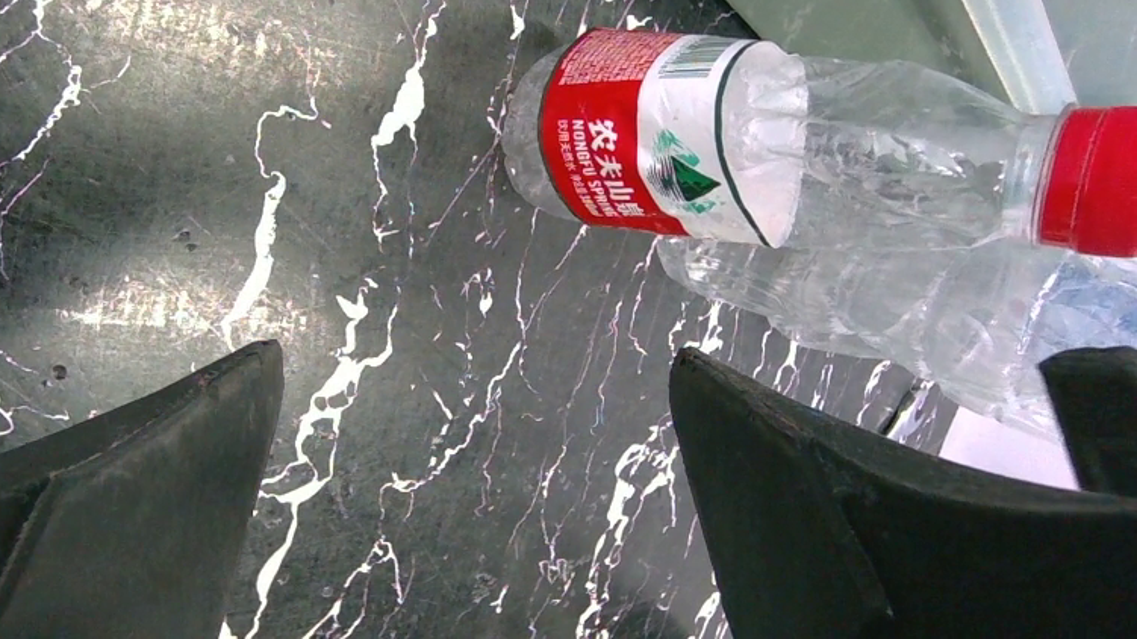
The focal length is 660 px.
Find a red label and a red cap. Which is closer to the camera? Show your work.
Red label: pixel (595, 85), depth ~ 19.9 cm
Red cap: pixel (1090, 199), depth ~ 13.1 cm
Compare the depths: 13.1 < 19.9
Closer to the camera: red cap
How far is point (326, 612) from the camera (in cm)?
26.3
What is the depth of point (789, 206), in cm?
17.1
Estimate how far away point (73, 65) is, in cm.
16.1
